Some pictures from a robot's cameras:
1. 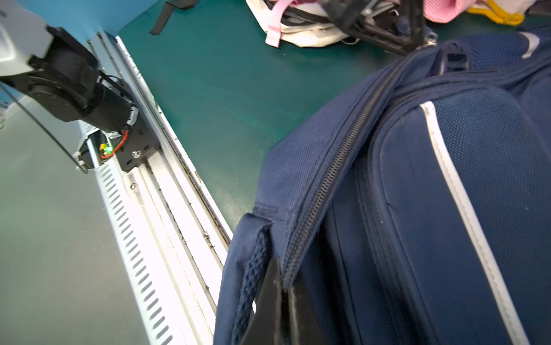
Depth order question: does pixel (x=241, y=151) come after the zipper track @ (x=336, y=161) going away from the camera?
Yes.
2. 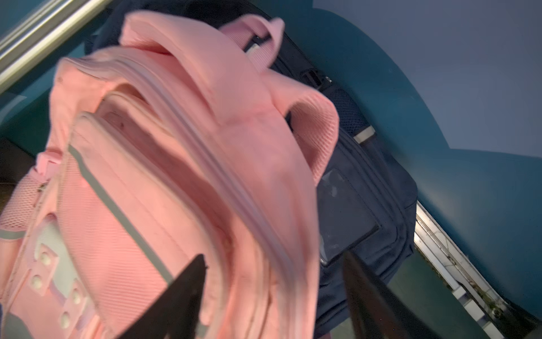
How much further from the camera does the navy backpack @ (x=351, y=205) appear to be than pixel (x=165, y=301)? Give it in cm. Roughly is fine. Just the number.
15
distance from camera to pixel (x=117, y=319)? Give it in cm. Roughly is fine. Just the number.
14
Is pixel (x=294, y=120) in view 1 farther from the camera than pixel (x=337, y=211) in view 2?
Yes.
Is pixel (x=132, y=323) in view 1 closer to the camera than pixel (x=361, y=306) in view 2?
No.
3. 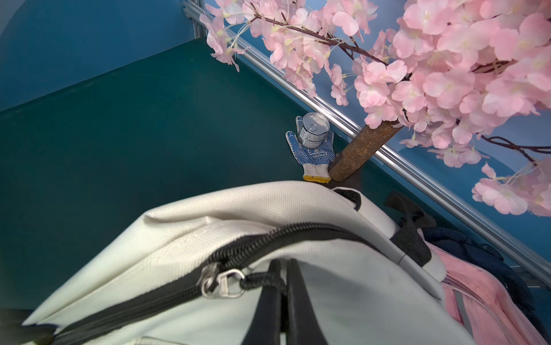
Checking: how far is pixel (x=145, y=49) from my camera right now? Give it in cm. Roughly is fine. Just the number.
61
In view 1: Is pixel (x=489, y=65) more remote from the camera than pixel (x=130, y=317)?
No.
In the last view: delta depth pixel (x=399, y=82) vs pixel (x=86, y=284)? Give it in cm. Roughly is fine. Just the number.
12
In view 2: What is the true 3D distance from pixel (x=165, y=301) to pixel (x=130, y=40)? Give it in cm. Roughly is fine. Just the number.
15
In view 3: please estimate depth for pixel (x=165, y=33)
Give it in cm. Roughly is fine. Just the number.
64
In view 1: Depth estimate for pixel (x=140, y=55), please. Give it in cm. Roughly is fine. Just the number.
44
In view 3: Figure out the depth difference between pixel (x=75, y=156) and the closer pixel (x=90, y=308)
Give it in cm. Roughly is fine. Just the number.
30
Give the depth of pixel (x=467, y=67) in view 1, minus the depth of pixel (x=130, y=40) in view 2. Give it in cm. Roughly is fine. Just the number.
3
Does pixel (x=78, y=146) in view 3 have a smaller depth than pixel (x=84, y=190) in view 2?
No.
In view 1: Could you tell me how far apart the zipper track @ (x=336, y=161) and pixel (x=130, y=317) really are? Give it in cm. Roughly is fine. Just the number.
33
